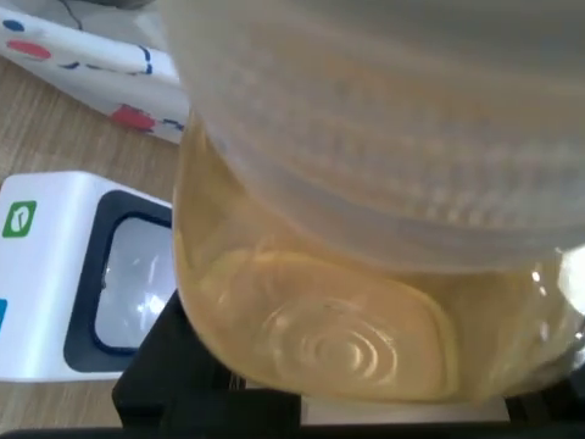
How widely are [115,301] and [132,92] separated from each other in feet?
0.337

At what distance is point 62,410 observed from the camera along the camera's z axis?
0.222 metres

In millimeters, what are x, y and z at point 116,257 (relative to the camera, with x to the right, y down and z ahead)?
(-83, 18, 196)

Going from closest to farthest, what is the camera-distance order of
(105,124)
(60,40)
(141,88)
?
(60,40)
(141,88)
(105,124)

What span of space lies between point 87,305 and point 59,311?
11mm

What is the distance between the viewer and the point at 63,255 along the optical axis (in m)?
0.180

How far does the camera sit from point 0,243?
0.623ft

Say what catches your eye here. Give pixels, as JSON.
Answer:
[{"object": "bottle", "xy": [399, 244]}]

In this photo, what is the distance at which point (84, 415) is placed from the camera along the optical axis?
23.3 cm

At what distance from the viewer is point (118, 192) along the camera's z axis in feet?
0.661

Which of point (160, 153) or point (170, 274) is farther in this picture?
point (160, 153)

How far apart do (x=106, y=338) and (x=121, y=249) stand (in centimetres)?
4.1

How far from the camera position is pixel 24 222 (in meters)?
0.190

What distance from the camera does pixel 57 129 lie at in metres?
0.236

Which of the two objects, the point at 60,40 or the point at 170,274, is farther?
the point at 170,274

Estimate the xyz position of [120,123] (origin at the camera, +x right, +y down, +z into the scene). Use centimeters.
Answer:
(-11.2, -6.3, 27.0)

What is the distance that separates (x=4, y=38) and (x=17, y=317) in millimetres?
110

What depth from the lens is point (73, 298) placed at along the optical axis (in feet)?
0.583
